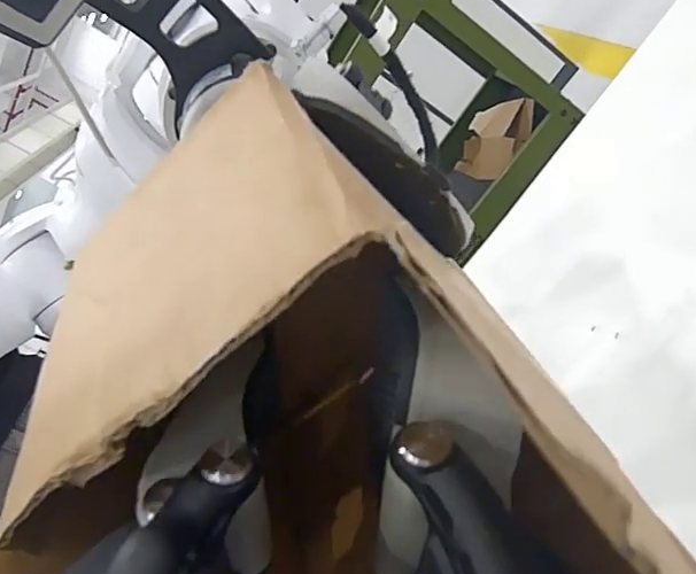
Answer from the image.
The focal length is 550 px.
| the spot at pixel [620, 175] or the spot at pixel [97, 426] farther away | the spot at pixel [620, 175] |
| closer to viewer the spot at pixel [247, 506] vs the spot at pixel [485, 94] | the spot at pixel [247, 506] |
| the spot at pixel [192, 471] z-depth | 3 inches |
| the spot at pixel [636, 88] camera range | 17 inches |
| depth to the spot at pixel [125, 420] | 3 inches |
